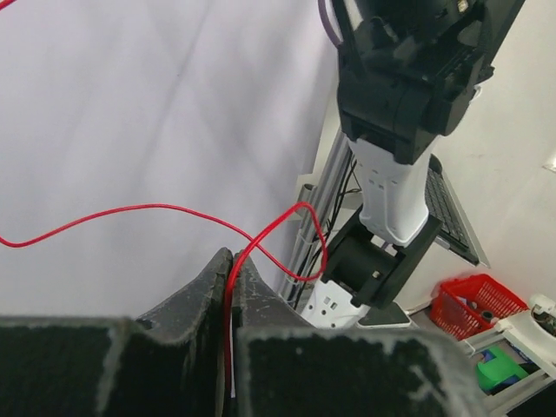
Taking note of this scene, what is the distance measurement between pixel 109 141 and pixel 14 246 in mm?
194

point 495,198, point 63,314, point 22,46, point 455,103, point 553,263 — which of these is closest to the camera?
point 455,103

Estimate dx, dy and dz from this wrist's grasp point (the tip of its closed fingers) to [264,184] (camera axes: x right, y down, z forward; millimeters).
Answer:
(-7, -61, 527)

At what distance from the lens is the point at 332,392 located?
0.102 ft

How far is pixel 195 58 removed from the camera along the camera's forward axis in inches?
19.06

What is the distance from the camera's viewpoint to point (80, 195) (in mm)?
493

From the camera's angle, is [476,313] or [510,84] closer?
[510,84]

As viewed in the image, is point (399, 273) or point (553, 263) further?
point (553, 263)

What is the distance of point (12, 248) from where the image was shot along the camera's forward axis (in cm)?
47.9

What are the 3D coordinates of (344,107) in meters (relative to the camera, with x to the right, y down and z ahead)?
(0.048, -0.074, 0.280)

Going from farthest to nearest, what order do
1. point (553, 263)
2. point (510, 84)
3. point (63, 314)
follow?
point (553, 263) > point (510, 84) > point (63, 314)

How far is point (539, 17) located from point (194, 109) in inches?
49.04

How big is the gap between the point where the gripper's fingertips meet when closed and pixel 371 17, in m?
0.160

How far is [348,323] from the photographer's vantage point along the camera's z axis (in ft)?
1.506

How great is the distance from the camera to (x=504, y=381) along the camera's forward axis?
80.6 centimetres

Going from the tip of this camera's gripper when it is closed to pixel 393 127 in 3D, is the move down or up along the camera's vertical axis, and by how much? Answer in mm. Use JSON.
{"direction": "up", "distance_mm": 74}

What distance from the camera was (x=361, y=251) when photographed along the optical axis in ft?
1.498

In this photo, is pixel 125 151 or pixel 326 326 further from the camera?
pixel 125 151

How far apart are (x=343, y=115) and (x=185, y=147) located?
0.314m

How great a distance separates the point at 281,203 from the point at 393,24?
1.729 feet

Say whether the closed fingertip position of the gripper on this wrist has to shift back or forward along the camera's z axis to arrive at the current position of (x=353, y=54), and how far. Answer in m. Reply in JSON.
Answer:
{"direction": "forward", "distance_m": 0.104}

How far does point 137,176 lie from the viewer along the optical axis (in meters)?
0.525

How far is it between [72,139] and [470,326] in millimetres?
1933

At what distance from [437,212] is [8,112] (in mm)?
624

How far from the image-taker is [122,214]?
1.784 feet

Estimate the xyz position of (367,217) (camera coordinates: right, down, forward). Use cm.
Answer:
(9.9, 1.0, 42.8)

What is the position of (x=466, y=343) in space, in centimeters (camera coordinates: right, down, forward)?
(41.6, 30.0, 86.0)
